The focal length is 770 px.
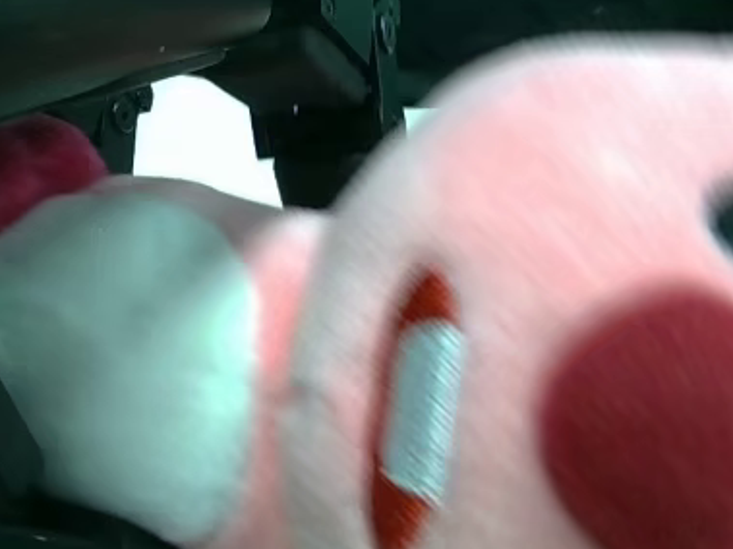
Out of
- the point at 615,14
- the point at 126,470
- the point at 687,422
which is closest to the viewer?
the point at 687,422

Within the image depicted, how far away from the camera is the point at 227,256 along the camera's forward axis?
8.7 centimetres

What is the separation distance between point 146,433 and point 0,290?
24mm

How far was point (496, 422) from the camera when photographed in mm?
67

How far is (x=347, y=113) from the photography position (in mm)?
133

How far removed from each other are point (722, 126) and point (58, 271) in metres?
0.07

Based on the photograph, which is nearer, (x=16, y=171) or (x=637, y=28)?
(x=16, y=171)

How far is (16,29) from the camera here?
2.32 inches

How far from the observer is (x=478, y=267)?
69mm

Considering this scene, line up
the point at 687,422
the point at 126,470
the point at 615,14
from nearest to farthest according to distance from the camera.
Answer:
the point at 687,422 → the point at 126,470 → the point at 615,14

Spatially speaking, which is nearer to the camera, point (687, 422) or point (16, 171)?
point (687, 422)

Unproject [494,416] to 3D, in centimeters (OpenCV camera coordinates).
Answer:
(1.1, 1.2, 6.7)

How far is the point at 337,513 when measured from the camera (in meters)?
0.07

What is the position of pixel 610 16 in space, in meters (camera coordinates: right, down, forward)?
(0.219, -0.234, 0.705)

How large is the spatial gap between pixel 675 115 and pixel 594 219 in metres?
0.01

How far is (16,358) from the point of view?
0.272ft

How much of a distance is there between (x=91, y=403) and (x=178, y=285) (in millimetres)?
16

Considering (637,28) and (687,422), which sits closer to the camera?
(687,422)

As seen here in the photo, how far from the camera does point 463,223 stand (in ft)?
0.23

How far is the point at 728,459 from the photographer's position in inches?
2.28

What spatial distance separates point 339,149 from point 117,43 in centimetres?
7.0

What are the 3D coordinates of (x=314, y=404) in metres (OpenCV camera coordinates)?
(-0.005, 0.013, 0.078)
